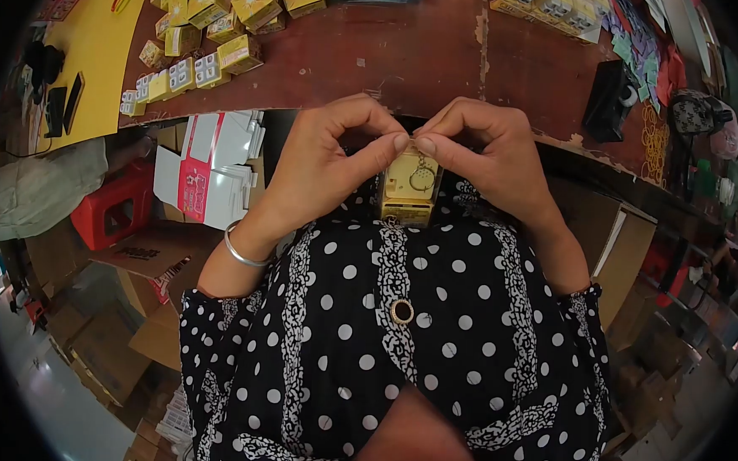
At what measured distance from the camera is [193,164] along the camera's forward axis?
72.4 cm

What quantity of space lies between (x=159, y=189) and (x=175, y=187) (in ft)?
0.412

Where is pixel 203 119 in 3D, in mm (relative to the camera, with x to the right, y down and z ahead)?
(-550, -357, 674)

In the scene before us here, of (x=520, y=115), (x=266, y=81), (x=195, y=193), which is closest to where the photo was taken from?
(x=520, y=115)

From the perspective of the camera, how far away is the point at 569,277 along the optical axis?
9.23 inches

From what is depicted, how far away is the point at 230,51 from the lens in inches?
9.10

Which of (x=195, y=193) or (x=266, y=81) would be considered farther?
(x=195, y=193)

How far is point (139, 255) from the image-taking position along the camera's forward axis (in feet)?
2.191

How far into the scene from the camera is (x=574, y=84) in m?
0.273

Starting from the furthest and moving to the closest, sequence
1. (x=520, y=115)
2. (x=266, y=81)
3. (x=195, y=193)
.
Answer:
(x=195, y=193)
(x=266, y=81)
(x=520, y=115)

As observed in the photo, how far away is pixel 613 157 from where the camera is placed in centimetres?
31.1

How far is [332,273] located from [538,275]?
0.549 feet

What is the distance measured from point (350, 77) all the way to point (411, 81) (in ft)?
0.262

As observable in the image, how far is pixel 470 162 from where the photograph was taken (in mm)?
180

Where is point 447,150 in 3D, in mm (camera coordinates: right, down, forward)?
(60, -60, 184)

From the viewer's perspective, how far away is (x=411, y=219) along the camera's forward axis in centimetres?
24.9

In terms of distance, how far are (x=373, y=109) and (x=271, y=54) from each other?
23.1 cm

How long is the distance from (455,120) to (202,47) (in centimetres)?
39.1

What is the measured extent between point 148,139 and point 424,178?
50.72 inches

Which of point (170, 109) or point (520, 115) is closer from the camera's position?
point (520, 115)

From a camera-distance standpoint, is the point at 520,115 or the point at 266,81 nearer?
the point at 520,115

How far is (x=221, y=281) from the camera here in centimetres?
27.5

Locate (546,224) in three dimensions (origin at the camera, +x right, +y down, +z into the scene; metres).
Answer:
(0.162, -0.004, 0.198)
